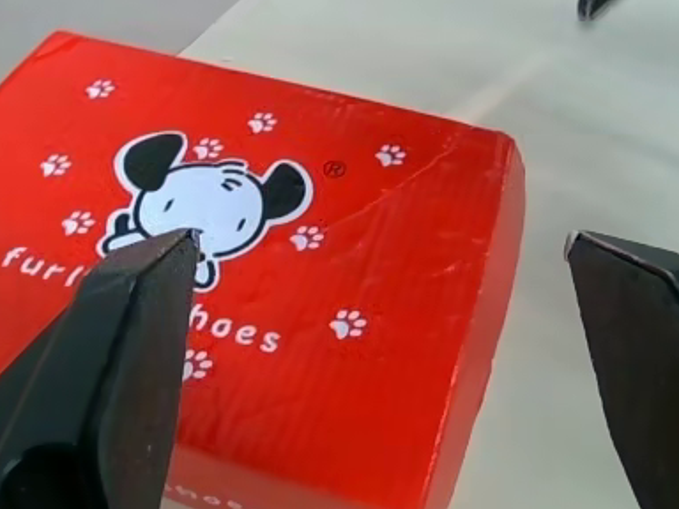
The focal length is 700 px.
the spot at pixel (511,193) depth estimate: 26 centimeters
the spot at pixel (602,144) depth estimate: 37 centimeters
the spot at pixel (306,278) depth estimate: 22 centimeters
the spot at pixel (214,197) depth estimate: 24 centimeters
the spot at pixel (22,121) depth estimate: 26 centimeters
the spot at pixel (366,260) depth estimate: 22 centimeters
the spot at pixel (69,380) depth (from camera): 6 centimeters
Euclidean the spot at pixel (366,260)–the spot at pixel (22,121): 15 centimeters
